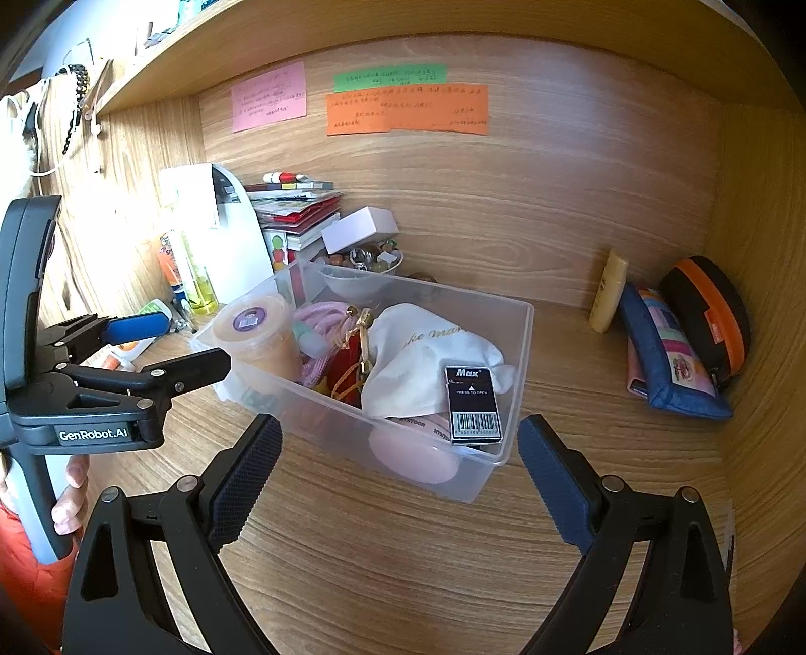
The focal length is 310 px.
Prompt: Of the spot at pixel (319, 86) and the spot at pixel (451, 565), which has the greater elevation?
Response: It's the spot at pixel (319, 86).

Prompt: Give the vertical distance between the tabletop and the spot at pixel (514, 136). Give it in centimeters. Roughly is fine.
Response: It's 21 cm up.

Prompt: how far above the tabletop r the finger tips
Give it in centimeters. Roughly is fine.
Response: The drop is 10 cm.

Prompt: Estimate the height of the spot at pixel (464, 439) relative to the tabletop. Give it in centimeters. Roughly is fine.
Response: Its height is 8 cm.

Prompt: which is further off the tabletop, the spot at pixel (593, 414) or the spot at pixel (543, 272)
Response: It's the spot at pixel (543, 272).

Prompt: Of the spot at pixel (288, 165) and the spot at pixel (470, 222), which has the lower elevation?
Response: The spot at pixel (470, 222) is lower.

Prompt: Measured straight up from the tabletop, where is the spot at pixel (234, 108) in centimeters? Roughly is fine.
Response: Its height is 29 cm.

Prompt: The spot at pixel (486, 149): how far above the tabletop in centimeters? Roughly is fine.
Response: Its height is 19 cm.

